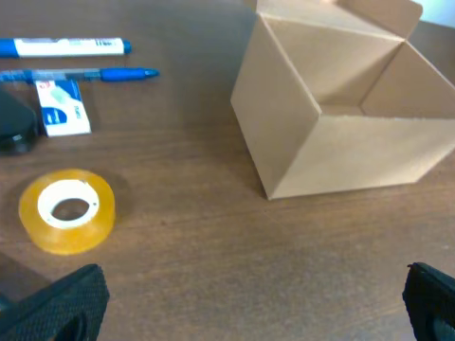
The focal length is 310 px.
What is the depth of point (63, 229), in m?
0.189
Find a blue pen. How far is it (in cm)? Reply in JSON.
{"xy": [112, 74], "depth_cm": 29.8}
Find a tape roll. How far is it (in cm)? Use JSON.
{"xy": [63, 237], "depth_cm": 18.8}
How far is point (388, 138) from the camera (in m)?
0.249
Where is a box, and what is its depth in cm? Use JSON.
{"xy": [354, 116], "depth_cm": 21.1}
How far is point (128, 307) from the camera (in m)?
0.191
